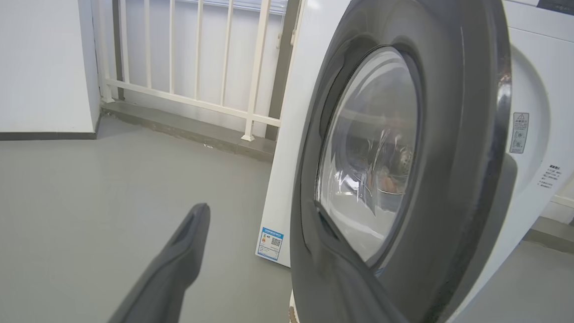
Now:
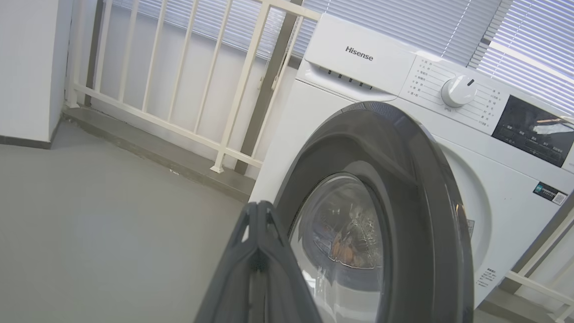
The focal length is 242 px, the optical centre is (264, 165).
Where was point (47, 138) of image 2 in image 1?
[91, 129]
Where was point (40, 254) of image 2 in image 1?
[100, 219]
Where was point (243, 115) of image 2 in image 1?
[266, 79]
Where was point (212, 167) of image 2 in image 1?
[243, 137]
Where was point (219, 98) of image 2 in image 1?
[240, 66]
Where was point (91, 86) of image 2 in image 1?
[122, 79]
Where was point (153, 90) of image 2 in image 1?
[177, 71]
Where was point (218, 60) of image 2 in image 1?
[233, 27]
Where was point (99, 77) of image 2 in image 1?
[127, 68]
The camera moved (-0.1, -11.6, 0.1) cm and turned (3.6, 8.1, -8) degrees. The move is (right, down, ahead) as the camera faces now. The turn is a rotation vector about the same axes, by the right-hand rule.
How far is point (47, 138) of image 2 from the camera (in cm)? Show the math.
Match in image 1: (91, 129)
Lens distortion: too large to triangulate
Estimated depth ~ 109.1 cm
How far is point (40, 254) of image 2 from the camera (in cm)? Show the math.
Match in image 1: (100, 219)
Lens distortion: too large to triangulate
Estimated depth ~ 64.4 cm
